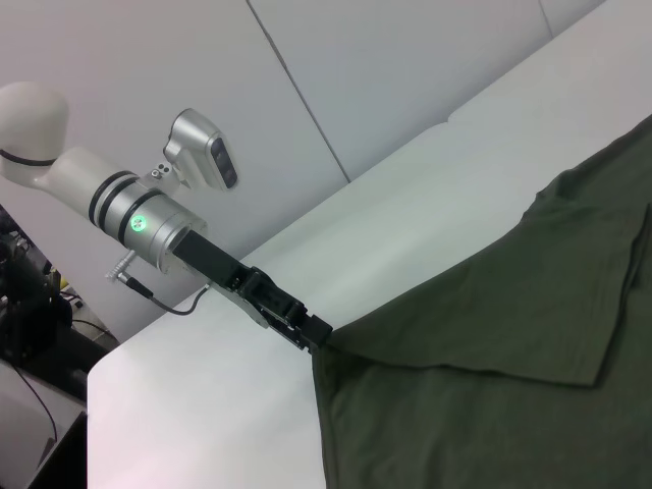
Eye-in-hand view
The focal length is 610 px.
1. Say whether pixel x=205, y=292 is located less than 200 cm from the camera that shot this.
yes
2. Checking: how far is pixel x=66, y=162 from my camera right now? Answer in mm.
498
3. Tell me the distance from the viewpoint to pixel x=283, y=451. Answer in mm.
477
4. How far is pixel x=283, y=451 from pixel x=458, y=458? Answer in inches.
6.2
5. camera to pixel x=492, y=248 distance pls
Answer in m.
0.523
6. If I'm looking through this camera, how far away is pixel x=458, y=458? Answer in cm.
37.2
